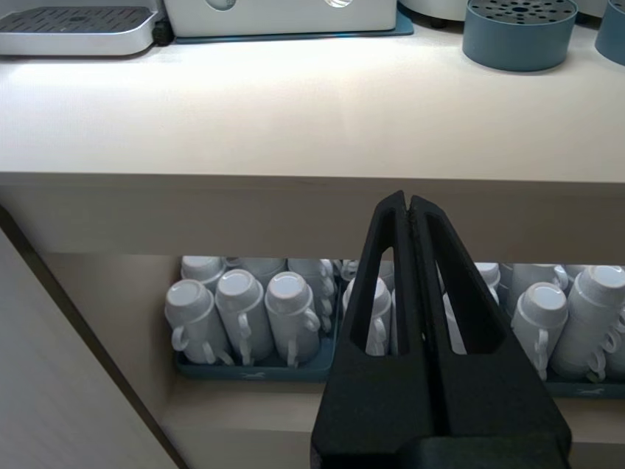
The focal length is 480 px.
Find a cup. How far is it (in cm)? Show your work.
Position in the image: (239, 297)
Edge pixels: (223, 323), (265, 309)
Apparent span = √((265 − 223)² + (323 − 309)²) = 44 px
Real span ≈ 6.8 cm
Depth = focal length × real span / apparent span = 480 × 6.8 / 44 = 74.2 cm
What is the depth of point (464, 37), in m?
0.552
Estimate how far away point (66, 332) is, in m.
0.552
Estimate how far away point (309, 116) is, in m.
0.458
